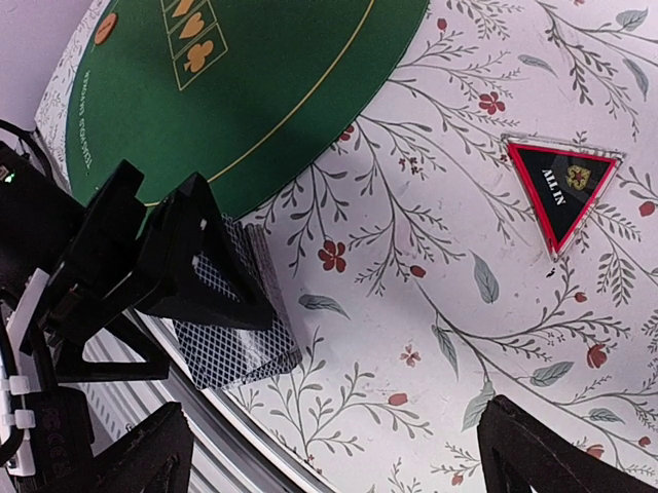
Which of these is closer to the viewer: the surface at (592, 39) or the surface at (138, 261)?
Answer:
The surface at (138, 261)
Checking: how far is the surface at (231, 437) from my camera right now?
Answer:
23.3 centimeters
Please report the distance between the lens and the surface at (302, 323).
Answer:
20.1 centimeters
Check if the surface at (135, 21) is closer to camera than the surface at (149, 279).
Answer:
No
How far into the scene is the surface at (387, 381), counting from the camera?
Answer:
17.8 centimeters
